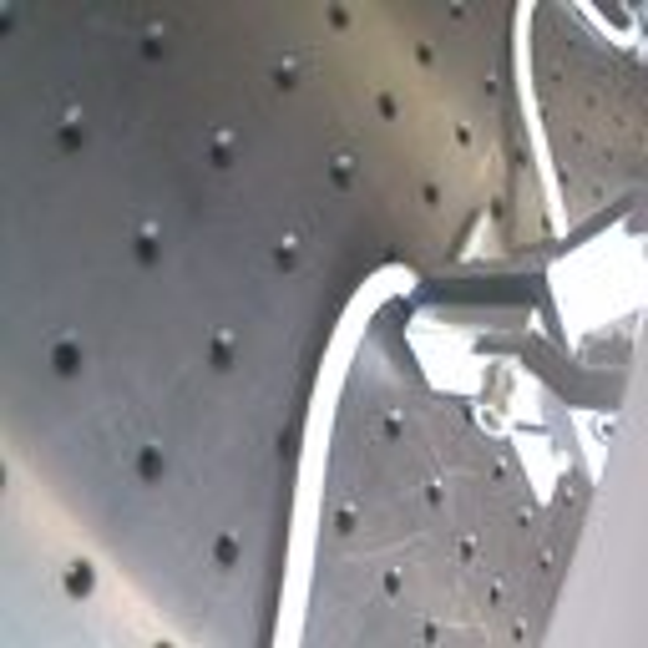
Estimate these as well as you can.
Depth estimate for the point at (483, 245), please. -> Roughly 6.7 inches from the viewpoint.
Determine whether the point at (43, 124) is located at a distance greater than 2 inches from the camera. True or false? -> True
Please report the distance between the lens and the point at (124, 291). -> I'd estimate 4.2 inches.
